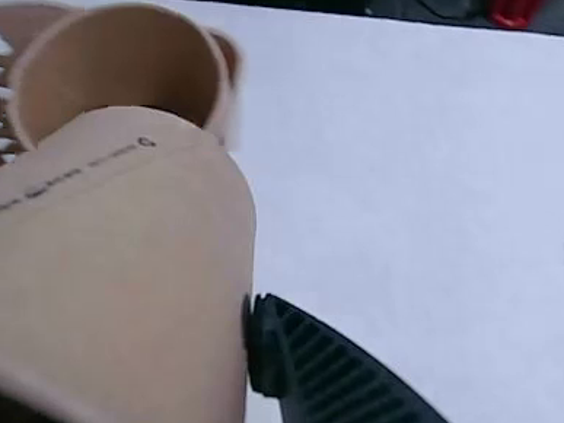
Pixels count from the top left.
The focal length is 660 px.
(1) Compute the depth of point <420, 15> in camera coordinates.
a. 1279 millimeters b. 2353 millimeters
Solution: a
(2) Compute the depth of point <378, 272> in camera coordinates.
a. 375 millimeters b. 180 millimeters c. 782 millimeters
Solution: a
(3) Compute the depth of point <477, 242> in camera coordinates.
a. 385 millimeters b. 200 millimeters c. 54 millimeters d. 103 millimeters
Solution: a
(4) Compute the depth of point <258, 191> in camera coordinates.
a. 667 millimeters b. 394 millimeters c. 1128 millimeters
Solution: b
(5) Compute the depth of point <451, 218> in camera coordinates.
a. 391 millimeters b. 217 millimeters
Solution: a
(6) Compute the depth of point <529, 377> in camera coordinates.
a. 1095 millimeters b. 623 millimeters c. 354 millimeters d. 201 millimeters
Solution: c
